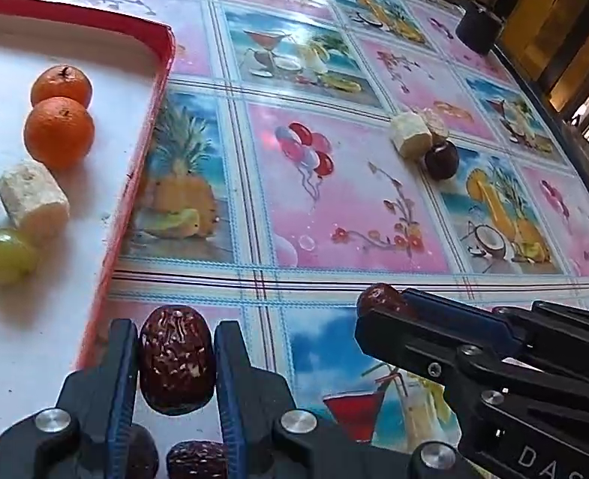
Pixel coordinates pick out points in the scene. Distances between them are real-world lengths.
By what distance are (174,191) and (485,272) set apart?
204 millimetres

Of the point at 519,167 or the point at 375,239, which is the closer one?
the point at 375,239

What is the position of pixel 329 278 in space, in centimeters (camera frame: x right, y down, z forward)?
(1.8, 2.0, 23.3)

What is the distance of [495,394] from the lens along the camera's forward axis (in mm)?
127

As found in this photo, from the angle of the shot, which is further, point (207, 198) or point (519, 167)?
point (519, 167)

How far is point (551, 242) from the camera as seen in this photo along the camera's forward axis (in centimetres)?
35.1

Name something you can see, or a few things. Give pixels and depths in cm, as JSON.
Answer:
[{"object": "green grape", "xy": [5, 255], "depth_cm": 14.9}, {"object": "red tray", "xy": [139, 149], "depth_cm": 21.0}, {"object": "red date", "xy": [175, 357], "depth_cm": 10.7}]

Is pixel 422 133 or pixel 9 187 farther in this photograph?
pixel 422 133

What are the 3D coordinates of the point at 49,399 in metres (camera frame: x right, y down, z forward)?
(-0.086, 0.061, 0.145)

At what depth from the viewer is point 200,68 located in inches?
11.56

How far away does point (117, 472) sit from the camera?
0.067m

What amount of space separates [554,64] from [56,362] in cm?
161.5

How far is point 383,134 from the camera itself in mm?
329

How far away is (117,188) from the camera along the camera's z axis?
0.209m

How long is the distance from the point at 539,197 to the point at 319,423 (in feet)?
1.267

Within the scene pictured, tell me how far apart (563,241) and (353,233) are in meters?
0.233

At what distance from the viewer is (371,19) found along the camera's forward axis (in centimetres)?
46.7

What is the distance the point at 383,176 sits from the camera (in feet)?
0.986
